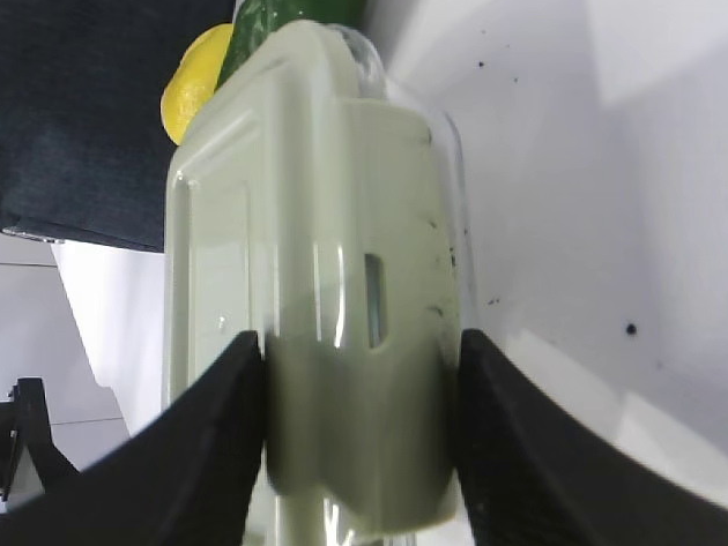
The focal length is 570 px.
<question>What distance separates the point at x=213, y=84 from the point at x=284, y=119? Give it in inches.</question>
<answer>5.5</answer>
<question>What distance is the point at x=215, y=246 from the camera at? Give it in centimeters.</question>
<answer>15.1</answer>
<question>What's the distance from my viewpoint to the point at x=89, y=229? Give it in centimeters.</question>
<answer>32.6</answer>
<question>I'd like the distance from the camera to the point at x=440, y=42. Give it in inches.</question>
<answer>7.0</answer>
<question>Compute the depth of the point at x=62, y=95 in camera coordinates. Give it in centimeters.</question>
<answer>29.2</answer>
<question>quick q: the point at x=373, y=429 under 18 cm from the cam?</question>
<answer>Yes.</answer>
